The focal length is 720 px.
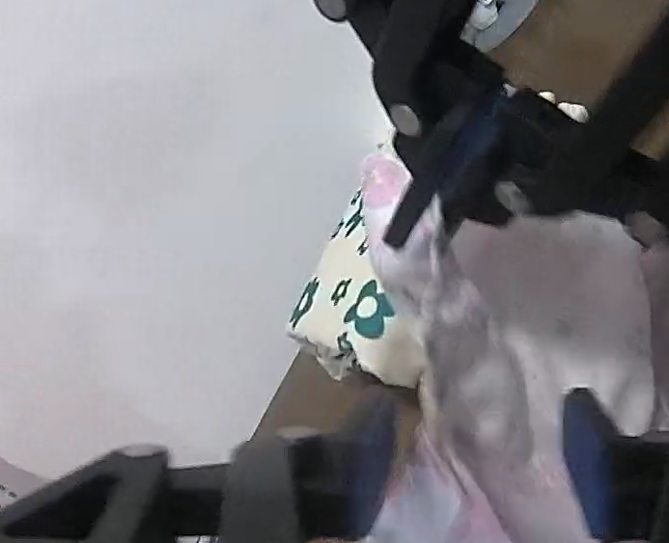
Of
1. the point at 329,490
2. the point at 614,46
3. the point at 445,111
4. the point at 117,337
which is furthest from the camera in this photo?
the point at 117,337

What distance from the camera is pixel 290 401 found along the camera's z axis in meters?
0.49

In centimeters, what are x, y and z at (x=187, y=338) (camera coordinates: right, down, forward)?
(-11.0, 4.9, 52.7)

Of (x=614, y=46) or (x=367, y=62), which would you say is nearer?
(x=614, y=46)

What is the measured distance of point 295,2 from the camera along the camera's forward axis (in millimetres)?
551

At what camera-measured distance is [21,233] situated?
488 mm

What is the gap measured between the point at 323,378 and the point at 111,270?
177 millimetres

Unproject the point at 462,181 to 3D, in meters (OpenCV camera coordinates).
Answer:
(0.026, -0.018, 0.145)

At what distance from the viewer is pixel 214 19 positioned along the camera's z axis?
531mm

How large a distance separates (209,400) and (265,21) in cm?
29.4

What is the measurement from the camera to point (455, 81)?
129mm

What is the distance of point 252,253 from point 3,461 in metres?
0.24

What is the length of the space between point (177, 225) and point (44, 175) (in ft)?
0.35

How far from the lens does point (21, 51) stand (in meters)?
0.48

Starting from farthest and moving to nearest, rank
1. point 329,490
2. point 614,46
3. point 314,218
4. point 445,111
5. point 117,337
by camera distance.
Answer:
point 314,218 → point 117,337 → point 614,46 → point 445,111 → point 329,490

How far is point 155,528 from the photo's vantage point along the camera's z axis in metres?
0.09

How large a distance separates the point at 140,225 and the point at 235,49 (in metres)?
0.15

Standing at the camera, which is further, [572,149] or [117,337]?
[117,337]

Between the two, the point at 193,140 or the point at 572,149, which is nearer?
the point at 572,149

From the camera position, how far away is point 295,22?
0.55 meters

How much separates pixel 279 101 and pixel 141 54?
115 millimetres

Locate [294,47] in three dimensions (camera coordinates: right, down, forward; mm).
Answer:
(-35, -176, 552)

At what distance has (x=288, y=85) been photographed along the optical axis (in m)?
0.55
